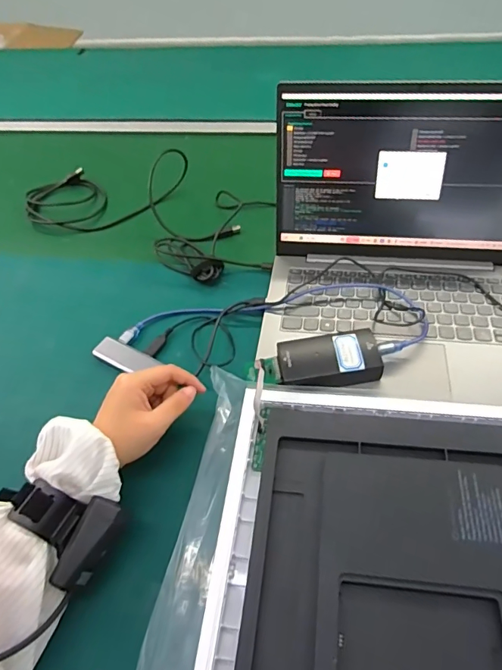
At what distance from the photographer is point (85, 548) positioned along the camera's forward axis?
1.197 ft

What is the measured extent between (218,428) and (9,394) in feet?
0.81

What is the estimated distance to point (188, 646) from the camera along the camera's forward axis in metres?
0.35

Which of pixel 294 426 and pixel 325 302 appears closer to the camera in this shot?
pixel 294 426

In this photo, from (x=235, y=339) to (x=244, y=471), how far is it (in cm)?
16.6

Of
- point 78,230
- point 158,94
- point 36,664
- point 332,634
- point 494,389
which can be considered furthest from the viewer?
point 158,94

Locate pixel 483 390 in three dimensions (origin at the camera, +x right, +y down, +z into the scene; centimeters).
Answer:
(23.7, 5.6, 43.7)

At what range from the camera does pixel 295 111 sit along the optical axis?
0.51 m

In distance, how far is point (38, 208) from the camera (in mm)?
744

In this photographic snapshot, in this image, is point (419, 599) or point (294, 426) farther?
point (294, 426)

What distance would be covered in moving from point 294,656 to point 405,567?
0.10m

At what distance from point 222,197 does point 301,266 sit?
0.682 feet

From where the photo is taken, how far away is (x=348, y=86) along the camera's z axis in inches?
19.45

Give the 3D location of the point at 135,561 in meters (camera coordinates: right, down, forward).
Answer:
(-0.097, 0.191, 0.384)

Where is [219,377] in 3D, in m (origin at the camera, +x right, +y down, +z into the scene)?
(-0.032, 0.044, 0.466)

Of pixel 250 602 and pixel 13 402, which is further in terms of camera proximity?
pixel 13 402

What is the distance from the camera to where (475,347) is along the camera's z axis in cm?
47.3

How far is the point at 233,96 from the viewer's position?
1402 mm

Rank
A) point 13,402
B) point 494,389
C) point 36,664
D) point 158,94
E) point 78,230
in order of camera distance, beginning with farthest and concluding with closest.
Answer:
point 158,94 → point 78,230 → point 13,402 → point 494,389 → point 36,664

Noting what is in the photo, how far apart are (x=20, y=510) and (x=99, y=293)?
0.946ft

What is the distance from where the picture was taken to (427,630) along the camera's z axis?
1.032 feet

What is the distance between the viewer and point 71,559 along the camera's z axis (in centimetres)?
36.3

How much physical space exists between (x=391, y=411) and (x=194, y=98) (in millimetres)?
1285
